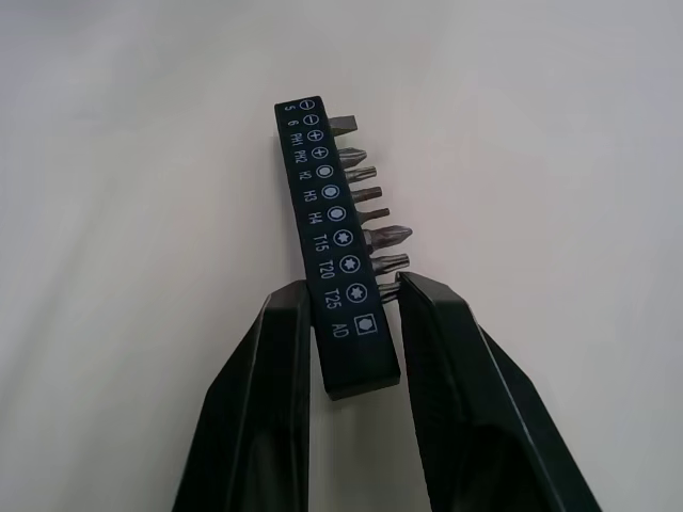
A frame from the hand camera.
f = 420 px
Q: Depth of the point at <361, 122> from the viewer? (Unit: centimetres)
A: 14.5 centimetres
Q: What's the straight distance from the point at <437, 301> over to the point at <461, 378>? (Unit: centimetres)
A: 1.6 centimetres
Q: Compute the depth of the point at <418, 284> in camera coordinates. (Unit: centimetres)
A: 8.5 centimetres
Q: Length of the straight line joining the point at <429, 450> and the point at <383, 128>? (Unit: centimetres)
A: 10.4 centimetres
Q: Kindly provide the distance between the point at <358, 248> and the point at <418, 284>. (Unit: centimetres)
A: 2.0 centimetres
